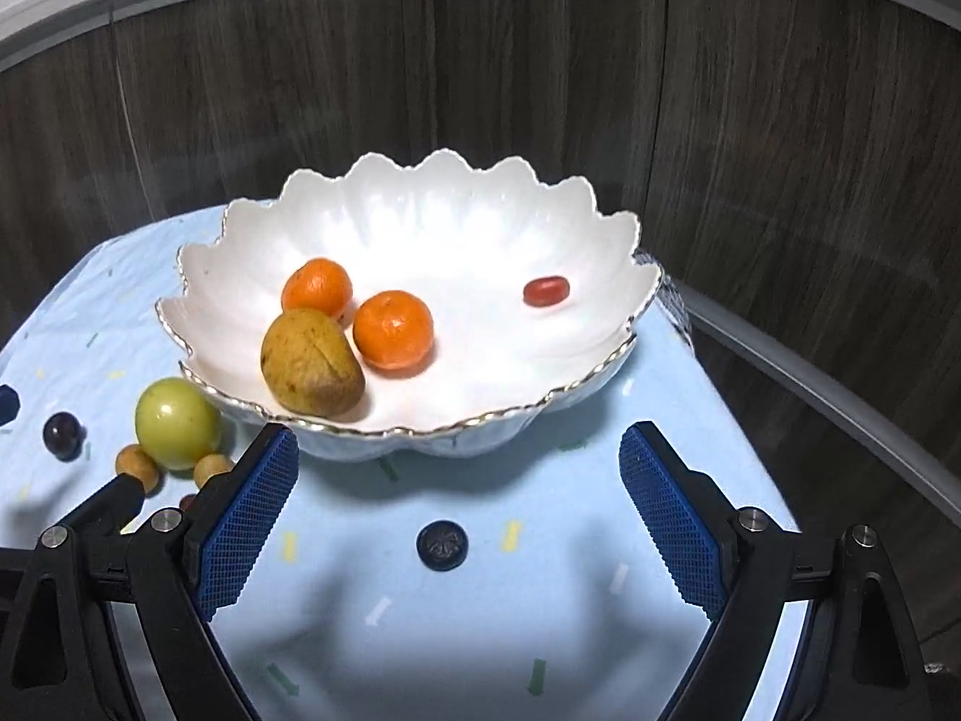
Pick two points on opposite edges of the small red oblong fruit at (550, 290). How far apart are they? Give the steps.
Actual size: about 3.1 cm
Endpoints: (522, 295), (570, 288)
Apparent size = sqrt((570 - 522)^2 + (295 - 288)^2) = 49 px
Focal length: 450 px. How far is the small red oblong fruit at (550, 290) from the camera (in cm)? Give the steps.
Depth = focal length * actual size / apparent size = 450 * 3.1 / 49 = 28.5 cm
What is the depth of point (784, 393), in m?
0.33
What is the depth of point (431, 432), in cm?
14.6
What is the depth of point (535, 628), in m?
0.14
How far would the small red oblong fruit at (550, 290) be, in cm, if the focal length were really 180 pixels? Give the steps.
Depth = focal length * actual size / apparent size = 180 * 3.1 / 49 = 11.4 cm
